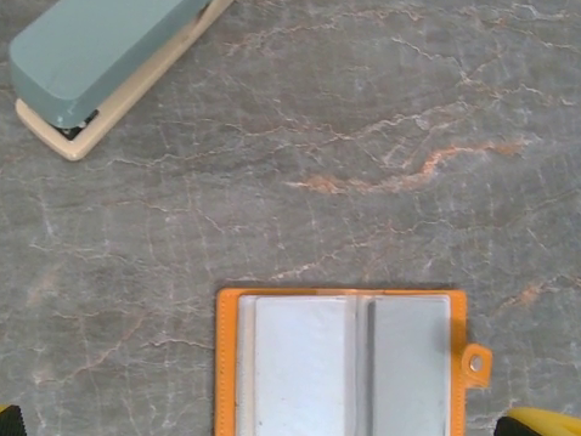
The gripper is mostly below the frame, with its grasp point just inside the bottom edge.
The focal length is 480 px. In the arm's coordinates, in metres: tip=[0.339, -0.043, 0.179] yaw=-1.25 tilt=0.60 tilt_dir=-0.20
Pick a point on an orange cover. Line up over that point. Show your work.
Orange cover: at (473, 372)
Spot straight below the gripper: (162, 337)
Gap right in the picture ≈ 0.174 m
Gap up in the picture ≈ -0.025 m
Picture right, in the arm's axes = (cos(yaw), sin(yaw)) = (cos(-1.25), sin(-1.25)) = (0.315, -0.949)
Picture up, in the arm's axes = (-sin(yaw), cos(yaw)) = (0.949, 0.315)
Move = gap right × picture right + gap up × picture up = 0.174 × (0.315, -0.949) + (-0.025) × (0.949, 0.315) = (0.031, -0.173) m
New position = tip + move = (0.339, -0.043) + (0.031, -0.173) = (0.370, -0.216) m
Length of the move = √(0.031² + (-0.173)²) = 0.176 m
Already lined up (within 0.02 m)? 0.176 ≥ 0.02, so no
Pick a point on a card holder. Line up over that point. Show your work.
Card holder: at (336, 379)
Spot straight below the gripper: (162, 337)
Gap right in the picture ≈ 0.096 m
Gap up in the picture ≈ -0.026 m
Picture right, in the arm's axes = (cos(yaw), sin(yaw)) = (cos(-1.25), sin(-1.25)) = (0.315, -0.949)
Picture up, in the arm's axes = (-sin(yaw), cos(yaw)) = (0.949, 0.315)
Move = gap right × picture right + gap up × picture up = 0.096 × (0.315, -0.949) + (-0.026) × (0.949, 0.315) = (0.006, -0.099) m
New position = tip + move = (0.339, -0.043) + (0.006, -0.099) = (0.345, -0.142) m
Length of the move = √(0.006² + (-0.099)²) = 0.099 m
Already lined up (within 0.02 m)? 0.099 ≥ 0.02, so no
